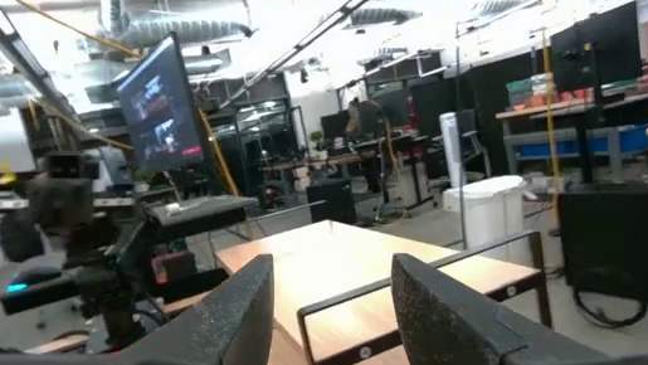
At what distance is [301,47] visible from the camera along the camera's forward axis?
510.0cm

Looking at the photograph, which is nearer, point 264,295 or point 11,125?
point 264,295

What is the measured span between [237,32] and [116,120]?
1789 millimetres

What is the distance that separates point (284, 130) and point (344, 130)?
840 mm

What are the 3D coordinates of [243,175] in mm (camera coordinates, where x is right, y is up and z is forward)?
(-1037, 87, 5187)

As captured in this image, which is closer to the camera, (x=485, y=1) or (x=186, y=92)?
(x=186, y=92)

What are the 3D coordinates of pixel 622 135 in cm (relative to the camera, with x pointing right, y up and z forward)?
(245.8, 38.7, 350.7)

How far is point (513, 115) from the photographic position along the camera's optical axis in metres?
4.08

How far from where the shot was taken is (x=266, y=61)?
515.5 cm

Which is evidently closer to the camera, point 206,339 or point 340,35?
point 206,339

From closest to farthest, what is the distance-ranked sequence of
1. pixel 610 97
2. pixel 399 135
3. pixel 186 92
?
pixel 186 92, pixel 610 97, pixel 399 135

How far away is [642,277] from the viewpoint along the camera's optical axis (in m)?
1.89

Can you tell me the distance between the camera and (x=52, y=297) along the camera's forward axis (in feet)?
3.15

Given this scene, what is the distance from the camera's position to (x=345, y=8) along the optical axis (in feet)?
15.14

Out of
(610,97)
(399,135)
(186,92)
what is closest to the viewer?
(186,92)

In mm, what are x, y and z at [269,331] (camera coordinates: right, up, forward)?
(-13, -35, 93)

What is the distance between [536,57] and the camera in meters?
4.06

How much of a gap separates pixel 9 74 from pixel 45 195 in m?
5.25

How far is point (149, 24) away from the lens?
4.28 meters

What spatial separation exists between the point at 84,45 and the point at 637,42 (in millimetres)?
4803

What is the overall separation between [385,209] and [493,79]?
1.77m

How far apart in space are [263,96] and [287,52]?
0.62 m

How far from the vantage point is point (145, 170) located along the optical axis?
57.29 inches
